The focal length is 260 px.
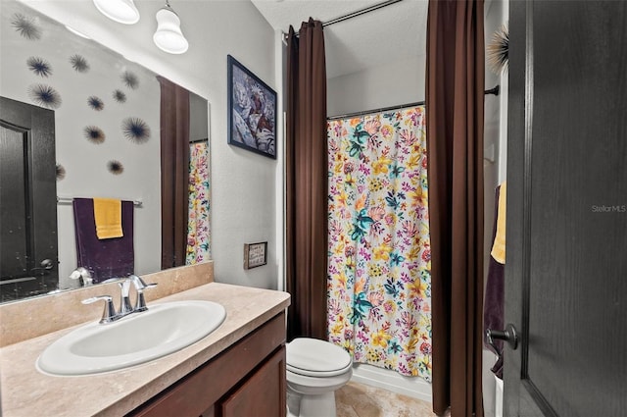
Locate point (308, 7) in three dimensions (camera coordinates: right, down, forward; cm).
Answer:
(-3, -129, 167)

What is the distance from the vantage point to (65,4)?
836 mm

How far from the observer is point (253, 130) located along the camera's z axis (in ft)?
5.42

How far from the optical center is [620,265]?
33 cm

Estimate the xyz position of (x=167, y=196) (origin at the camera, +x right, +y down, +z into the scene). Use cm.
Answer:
(-66, -5, 116)

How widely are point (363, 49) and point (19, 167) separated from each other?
2138 millimetres

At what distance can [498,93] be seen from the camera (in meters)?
1.44

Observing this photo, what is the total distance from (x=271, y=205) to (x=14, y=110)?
4.31ft

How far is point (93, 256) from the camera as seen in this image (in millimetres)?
905

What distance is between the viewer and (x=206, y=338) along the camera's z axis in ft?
2.37

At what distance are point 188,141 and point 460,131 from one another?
4.66 ft

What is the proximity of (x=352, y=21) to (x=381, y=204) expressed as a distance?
4.15 feet

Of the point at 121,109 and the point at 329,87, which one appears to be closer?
the point at 121,109

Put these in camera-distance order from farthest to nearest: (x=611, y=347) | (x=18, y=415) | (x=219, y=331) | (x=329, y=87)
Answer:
(x=329, y=87) → (x=219, y=331) → (x=18, y=415) → (x=611, y=347)

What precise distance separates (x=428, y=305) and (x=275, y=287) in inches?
41.4

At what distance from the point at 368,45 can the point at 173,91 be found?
1.53 meters

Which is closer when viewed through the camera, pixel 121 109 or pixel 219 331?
pixel 219 331

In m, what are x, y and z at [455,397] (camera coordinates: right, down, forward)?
(0.78, 1.04, 1.43)

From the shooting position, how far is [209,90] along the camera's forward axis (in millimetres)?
1359

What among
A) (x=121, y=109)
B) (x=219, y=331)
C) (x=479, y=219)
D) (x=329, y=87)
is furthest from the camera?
(x=329, y=87)

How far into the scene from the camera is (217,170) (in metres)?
1.41

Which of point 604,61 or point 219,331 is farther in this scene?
point 219,331

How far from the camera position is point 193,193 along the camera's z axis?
1.29 metres
